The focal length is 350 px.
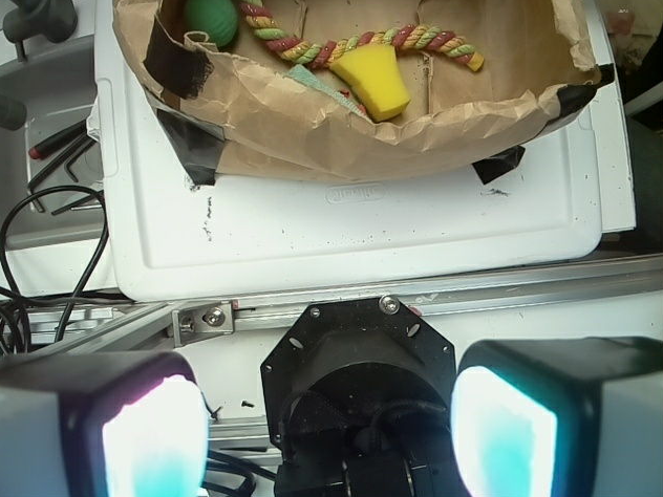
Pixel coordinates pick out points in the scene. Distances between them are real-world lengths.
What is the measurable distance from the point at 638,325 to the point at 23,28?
62.8 centimetres

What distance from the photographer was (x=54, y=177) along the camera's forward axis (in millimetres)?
294

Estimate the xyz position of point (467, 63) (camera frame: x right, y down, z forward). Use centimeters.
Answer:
(11.6, -15.7, 29.0)

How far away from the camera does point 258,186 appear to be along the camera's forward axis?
29.0 centimetres

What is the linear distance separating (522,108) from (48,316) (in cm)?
38.9

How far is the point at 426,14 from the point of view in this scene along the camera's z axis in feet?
0.964

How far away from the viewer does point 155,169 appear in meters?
0.290

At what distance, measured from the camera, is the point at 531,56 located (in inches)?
10.27

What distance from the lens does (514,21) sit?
0.889 feet

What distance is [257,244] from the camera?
11.32 inches

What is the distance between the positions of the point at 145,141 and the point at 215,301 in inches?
6.06

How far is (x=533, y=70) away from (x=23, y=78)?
18.18 inches

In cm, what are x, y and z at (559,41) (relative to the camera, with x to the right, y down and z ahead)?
(12.7, -11.5, 18.2)

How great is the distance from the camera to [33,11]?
268mm

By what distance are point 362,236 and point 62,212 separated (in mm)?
271

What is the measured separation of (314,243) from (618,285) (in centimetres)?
26.5

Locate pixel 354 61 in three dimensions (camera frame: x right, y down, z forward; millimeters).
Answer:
(18, -150, 275)

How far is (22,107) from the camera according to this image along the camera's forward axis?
29.6 centimetres
